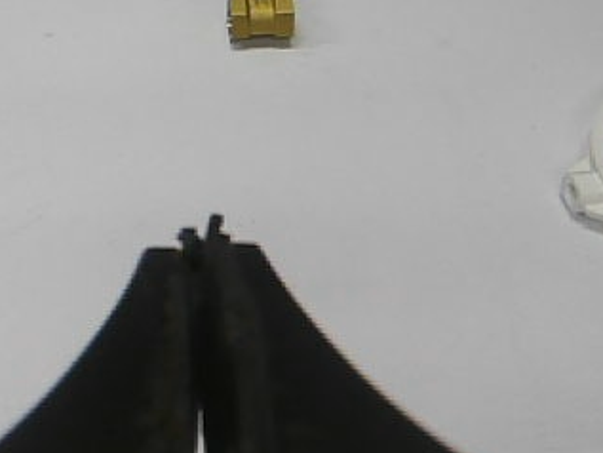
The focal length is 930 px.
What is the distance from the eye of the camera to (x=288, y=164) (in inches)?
17.32

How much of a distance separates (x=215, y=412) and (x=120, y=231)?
0.31 meters

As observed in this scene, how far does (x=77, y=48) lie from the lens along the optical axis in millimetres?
478

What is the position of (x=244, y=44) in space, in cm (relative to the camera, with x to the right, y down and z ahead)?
(-3.0, -9.6, 49.1)

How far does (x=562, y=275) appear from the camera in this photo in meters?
0.41

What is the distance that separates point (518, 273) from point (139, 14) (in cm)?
24.0

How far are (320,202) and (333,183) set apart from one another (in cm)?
1.3

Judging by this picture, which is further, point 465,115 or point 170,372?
point 465,115

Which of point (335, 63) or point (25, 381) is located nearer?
point (25, 381)

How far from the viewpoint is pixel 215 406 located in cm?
10.9

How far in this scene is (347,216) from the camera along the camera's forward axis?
16.67 inches

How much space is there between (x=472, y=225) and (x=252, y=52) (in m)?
0.15

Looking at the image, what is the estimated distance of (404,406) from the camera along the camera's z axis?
369 millimetres

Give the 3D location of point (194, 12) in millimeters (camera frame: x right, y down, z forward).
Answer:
(-58, -118, 505)

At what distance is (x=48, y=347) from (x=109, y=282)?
0.04 meters

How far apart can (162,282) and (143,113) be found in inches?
13.81

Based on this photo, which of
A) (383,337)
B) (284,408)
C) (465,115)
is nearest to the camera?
(284,408)

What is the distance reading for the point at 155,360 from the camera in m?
0.09

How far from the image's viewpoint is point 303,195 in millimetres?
429

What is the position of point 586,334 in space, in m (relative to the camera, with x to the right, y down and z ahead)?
(0.112, 0.041, 0.397)

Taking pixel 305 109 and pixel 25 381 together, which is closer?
pixel 25 381

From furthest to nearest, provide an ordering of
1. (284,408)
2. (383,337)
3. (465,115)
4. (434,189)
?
(465,115)
(434,189)
(383,337)
(284,408)

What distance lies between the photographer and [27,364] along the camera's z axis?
363mm
